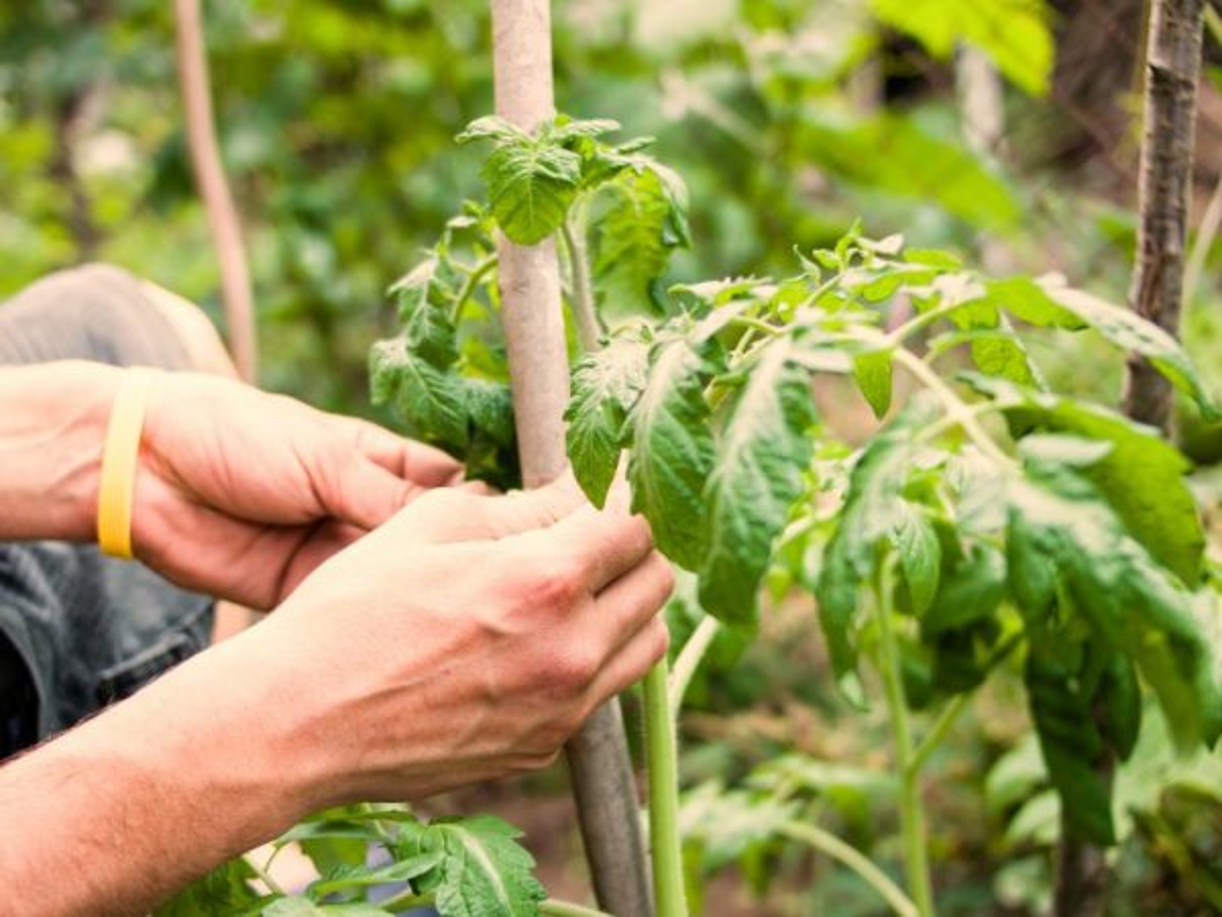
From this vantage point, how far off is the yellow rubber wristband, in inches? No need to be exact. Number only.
26
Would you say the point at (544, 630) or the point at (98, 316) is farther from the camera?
point at (98, 316)
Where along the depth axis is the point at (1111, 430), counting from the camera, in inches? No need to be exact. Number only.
16
